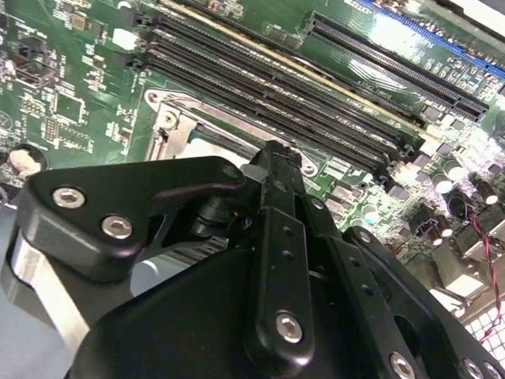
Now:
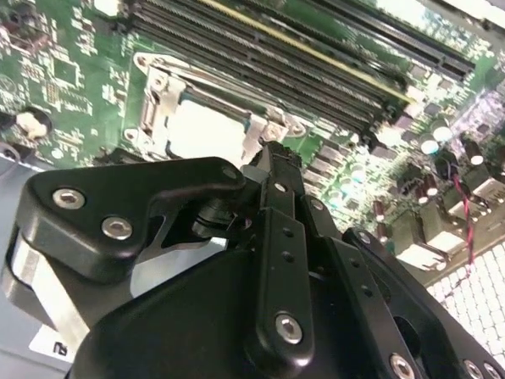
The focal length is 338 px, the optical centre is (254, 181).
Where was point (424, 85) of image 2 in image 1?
[437, 125]
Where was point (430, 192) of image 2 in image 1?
[444, 234]
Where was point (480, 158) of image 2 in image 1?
[495, 197]
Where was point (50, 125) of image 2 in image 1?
[45, 163]
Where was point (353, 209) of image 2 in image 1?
hidden
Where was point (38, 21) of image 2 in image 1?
[47, 57]
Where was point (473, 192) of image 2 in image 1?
[489, 233]
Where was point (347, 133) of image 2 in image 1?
[360, 173]
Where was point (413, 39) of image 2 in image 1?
[429, 80]
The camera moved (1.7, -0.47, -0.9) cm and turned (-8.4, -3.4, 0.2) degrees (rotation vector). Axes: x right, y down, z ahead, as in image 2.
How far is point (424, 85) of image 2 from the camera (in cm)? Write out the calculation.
Same point in image 1: (437, 125)
Lens distortion: small
With the camera's turn undone = (437, 125) rotated by (8.4, 3.4, -0.2) degrees = (471, 69)
Shift in x = 471 − 424 = 47 px
Pixels from centre = 471 − 254 = 217 px
Depth = (focal length × move right − pixels from centre × move ahead) / shift = (338 × 1.7 − 217 × (-0.9)) / 47 = (574.6 − (-195.3)) / 47 = 769.9 / 47 = 16.4 cm
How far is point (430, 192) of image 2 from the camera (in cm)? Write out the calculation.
Same point in image 1: (444, 234)
Lens distortion: small
With the camera's turn undone = (444, 234) rotated by (8.4, 3.4, -0.2) degrees = (469, 184)
Shift in x = 469 − 430 = 39 px
Pixels from centre = 469 − 254 = 215 px
Depth = (focal length × move right − pixels from centre × move ahead) / shift = (338 × 1.7 − 215 × (-0.9)) / 39 = (574.6 − (-193.5)) / 39 = 768.1 / 39 = 19.7 cm
